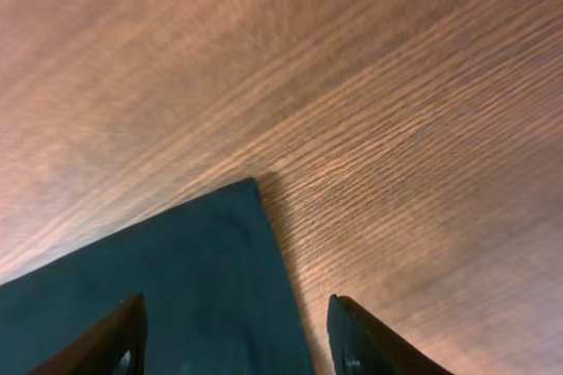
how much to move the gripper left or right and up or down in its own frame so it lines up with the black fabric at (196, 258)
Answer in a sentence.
To line the gripper up with the black fabric at (196, 258) in its own frame, it should move 2.4 cm left and 2.9 cm down.

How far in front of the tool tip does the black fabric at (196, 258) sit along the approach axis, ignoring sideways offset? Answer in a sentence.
The fingertips would draw even with the black fabric at (196, 258) after a forward move of 6.3 cm.

